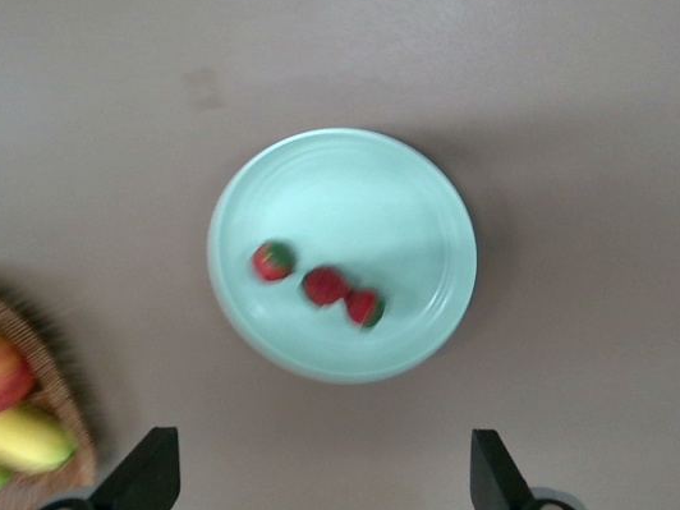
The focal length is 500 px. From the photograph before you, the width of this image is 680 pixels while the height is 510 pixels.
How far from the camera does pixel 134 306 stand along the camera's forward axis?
0.44m

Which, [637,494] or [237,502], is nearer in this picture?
[637,494]

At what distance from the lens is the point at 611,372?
40.3cm

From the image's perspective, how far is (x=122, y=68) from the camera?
1.212 feet

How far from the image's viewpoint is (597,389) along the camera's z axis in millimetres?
410

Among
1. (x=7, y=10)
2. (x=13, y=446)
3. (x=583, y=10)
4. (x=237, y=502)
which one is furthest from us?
(x=237, y=502)

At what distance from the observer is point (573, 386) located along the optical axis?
1.351 ft

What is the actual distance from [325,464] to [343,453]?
0.89 inches

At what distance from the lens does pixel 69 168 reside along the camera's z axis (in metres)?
0.40

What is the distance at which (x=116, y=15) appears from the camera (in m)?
0.36

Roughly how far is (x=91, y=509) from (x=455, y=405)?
1.200 ft

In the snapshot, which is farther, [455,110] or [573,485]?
[573,485]

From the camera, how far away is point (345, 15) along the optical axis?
0.34m

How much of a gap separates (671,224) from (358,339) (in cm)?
25.5

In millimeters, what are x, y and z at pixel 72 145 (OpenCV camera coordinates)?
(-211, -87, 395)

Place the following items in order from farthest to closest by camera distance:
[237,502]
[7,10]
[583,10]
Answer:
[237,502] → [7,10] → [583,10]

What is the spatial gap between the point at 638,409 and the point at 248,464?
356 millimetres

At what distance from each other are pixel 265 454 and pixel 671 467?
36.7 centimetres

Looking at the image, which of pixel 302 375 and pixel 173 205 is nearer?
pixel 173 205

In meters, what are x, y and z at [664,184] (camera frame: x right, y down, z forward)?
(0.235, -0.051, 0.348)

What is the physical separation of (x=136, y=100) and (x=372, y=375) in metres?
0.28

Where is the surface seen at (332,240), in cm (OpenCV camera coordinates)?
(-0.5, -1.1, 39.0)

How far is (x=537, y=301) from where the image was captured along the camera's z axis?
390 millimetres
